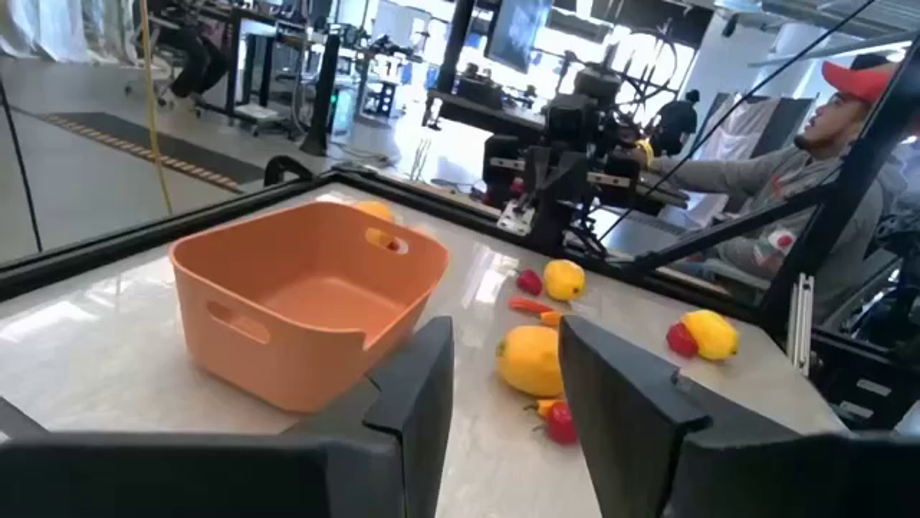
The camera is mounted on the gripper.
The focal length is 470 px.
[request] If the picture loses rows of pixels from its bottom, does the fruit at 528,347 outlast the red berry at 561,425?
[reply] yes
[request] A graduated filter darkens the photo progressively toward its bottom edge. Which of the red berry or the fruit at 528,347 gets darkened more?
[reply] the red berry
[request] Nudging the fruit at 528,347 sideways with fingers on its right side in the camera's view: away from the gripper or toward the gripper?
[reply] toward the gripper
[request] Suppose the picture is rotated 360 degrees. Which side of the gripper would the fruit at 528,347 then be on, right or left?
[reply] right
